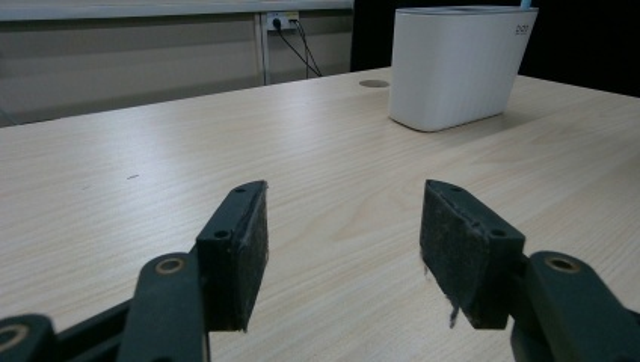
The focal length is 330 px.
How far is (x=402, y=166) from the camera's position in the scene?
0.278 meters

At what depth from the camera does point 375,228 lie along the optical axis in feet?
0.677

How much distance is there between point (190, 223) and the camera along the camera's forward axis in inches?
8.21

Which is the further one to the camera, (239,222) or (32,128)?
(32,128)

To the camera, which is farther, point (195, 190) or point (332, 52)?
point (332, 52)

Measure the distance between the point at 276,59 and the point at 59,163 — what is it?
1459 mm

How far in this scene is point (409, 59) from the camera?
317 mm

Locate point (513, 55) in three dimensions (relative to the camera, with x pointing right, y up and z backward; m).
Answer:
(0.204, 0.133, -0.342)

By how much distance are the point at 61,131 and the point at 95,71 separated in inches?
44.84

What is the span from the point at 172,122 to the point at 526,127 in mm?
392

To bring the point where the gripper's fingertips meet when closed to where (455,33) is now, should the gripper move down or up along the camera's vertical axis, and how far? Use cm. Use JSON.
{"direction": "up", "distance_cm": 13.5}

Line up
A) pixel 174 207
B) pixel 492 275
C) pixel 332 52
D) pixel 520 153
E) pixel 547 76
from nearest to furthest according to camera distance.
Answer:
1. pixel 492 275
2. pixel 174 207
3. pixel 520 153
4. pixel 547 76
5. pixel 332 52

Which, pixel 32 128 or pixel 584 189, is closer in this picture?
pixel 584 189

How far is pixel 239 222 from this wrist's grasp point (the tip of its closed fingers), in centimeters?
4.7

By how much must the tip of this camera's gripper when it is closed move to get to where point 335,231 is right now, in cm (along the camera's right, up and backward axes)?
(0.0, -2.4, -9.0)

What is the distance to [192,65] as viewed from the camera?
1.419 m

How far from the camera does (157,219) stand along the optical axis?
21.3 centimetres

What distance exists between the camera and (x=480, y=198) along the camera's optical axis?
0.237 m

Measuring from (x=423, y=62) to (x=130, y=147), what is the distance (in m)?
0.287

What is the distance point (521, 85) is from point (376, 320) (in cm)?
51.6

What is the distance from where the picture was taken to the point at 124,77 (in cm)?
130.3

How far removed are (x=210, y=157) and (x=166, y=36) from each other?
128.3 centimetres

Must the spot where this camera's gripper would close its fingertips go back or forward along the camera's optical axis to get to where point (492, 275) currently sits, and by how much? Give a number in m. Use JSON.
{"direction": "back", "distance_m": 0.042}

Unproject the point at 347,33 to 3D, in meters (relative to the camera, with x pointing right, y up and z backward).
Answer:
(0.149, 0.793, -1.757)

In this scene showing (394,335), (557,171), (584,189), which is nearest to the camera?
(394,335)

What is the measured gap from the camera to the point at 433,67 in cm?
30.3

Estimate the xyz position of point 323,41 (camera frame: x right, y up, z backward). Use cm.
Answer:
(1.8, 72.8, -170.2)
